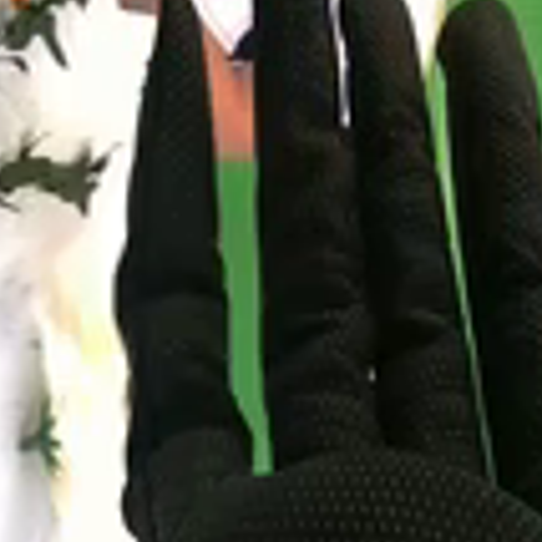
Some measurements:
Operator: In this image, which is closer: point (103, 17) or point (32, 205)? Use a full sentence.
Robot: Comparing point (103, 17) with point (32, 205), the nearer to the camera is point (32, 205).
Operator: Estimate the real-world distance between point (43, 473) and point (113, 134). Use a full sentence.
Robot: The direct distance between point (43, 473) and point (113, 134) works out to 12.8 centimeters.
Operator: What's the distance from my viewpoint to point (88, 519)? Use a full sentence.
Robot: Relative to the camera, point (88, 519) sits at a depth of 29.8 centimeters.
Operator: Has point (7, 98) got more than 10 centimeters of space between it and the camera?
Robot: Yes.
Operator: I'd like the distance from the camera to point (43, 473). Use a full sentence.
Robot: In this image, the depth of point (43, 473) is roughly 26.3 centimeters.
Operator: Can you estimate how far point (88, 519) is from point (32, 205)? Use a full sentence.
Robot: Point (32, 205) and point (88, 519) sit about 9.1 centimeters from each other.
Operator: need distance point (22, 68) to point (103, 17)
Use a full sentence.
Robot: A string stretched from point (22, 68) to point (103, 17) would measure 9.0 centimeters.
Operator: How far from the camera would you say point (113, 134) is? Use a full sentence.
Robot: The distance from the camera to point (113, 134) is 35.1 centimeters.
